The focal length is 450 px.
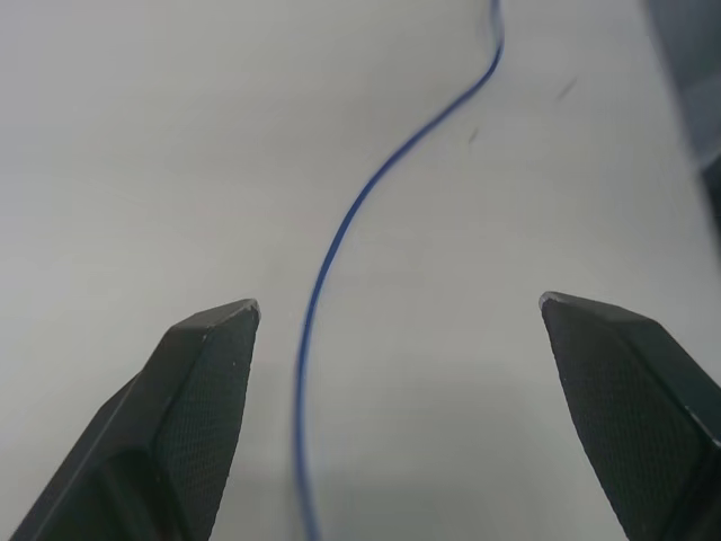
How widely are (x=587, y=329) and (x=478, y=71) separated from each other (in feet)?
0.526

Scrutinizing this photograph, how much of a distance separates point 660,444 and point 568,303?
3.4cm

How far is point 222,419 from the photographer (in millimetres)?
77

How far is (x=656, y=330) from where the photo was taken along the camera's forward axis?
0.238 ft

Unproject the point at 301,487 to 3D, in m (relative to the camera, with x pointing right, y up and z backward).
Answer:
(-0.015, -0.057, -0.116)

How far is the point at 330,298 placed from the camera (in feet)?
0.488

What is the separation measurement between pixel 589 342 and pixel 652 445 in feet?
0.067

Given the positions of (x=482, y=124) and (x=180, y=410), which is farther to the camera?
(x=482, y=124)

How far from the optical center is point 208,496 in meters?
0.071

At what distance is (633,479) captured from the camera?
0.225 ft

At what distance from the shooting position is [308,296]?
14.9cm

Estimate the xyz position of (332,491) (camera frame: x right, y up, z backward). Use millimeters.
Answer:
(-7, -57, -114)

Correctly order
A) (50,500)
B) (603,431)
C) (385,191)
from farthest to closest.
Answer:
(385,191), (603,431), (50,500)

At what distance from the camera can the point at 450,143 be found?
0.600 feet

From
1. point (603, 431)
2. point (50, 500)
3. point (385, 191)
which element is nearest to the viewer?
point (50, 500)

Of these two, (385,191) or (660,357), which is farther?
(385,191)

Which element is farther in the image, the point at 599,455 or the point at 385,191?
the point at 385,191

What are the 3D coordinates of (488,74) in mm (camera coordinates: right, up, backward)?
(59, 90, -203)

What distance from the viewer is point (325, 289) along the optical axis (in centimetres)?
15.1

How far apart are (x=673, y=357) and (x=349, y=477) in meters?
0.080

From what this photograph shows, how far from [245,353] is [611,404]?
68 millimetres

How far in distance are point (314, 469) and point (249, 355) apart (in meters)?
0.043

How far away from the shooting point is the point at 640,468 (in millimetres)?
67
